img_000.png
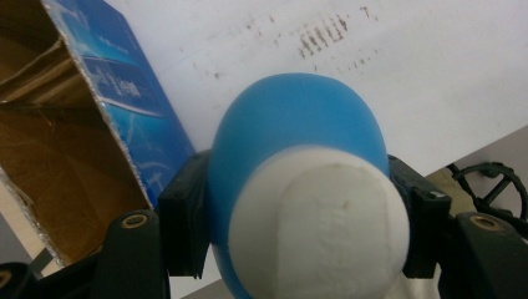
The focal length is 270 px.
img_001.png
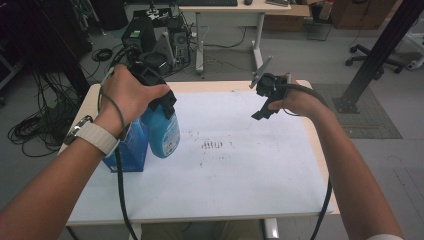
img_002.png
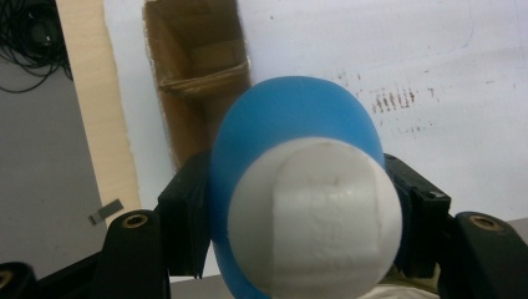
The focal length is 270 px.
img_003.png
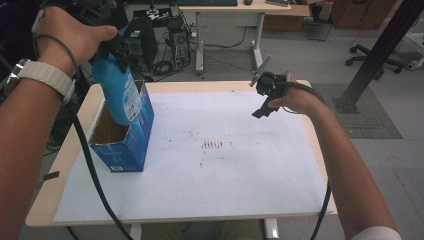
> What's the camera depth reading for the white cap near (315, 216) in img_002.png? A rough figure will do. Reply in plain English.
The camera is separated from the white cap near (315, 216) in img_002.png by 6 cm.
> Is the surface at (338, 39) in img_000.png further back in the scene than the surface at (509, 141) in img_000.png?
No
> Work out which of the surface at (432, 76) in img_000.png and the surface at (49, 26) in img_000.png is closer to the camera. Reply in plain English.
Between the surface at (49, 26) in img_000.png and the surface at (432, 76) in img_000.png, the nearer to the camera turns out to be the surface at (49, 26) in img_000.png.
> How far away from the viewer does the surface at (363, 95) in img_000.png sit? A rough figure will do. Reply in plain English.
The estimated depth of the surface at (363, 95) in img_000.png from the camera is 37 cm.
